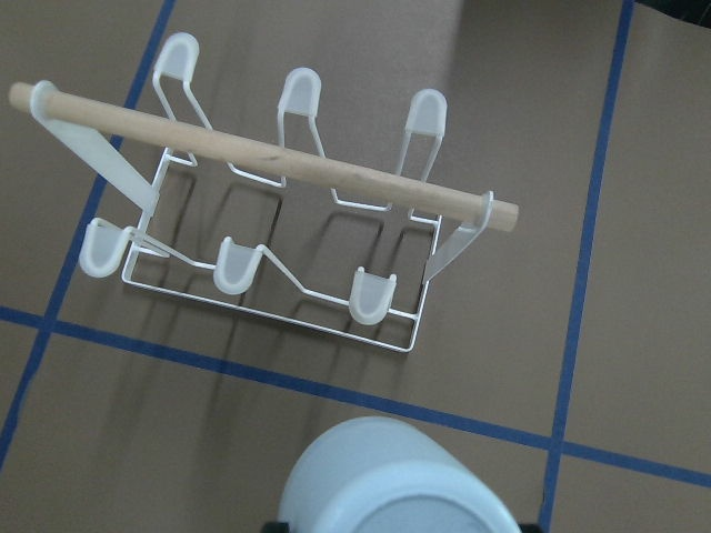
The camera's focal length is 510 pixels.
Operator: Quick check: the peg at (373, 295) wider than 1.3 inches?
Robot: No
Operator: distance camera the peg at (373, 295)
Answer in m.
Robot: 0.247 metres
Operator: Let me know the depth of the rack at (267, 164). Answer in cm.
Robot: 24.2 centimetres
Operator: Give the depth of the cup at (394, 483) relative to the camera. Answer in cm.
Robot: 14.4 centimetres
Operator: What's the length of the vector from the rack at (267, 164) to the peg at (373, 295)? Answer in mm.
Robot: 80 millimetres
